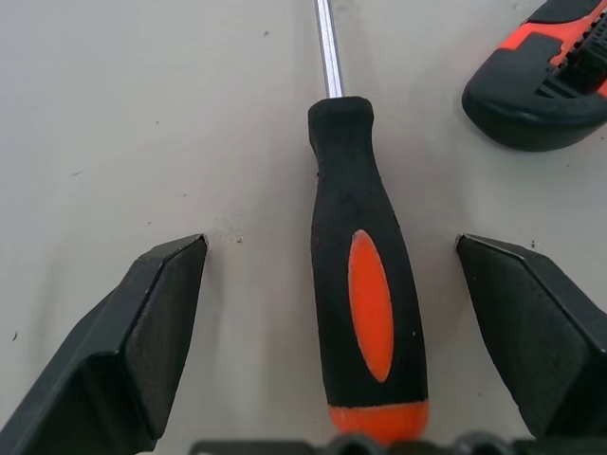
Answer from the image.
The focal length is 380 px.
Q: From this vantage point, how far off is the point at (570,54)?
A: 101 millimetres.
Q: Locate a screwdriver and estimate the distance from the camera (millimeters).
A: (364,283), 81 millimetres
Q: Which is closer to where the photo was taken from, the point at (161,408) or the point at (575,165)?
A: The point at (161,408).
